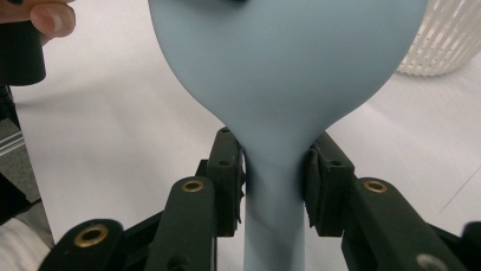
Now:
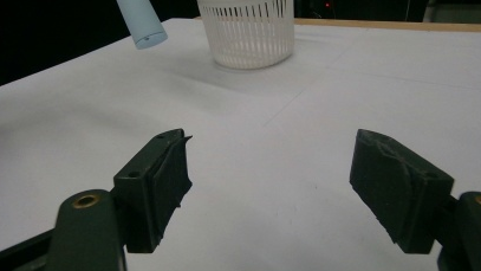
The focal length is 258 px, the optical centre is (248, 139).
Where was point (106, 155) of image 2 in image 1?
hidden
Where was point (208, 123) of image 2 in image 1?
hidden
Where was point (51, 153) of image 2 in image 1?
[134, 153]
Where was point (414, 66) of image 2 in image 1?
out of view
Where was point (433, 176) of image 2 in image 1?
on the gripper
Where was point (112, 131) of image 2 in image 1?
[211, 140]
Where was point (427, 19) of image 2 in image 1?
out of view
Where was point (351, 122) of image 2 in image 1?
out of view
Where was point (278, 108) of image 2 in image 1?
[457, 177]
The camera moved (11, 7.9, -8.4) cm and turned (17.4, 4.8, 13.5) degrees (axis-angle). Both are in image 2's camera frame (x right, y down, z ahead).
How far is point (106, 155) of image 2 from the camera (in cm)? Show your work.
Same point in image 1: hidden, so can't triangulate
Depth by eye ~ 24.7 cm
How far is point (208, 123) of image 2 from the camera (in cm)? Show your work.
Same point in image 1: hidden, so can't triangulate
Depth by eye ~ 26.1 cm
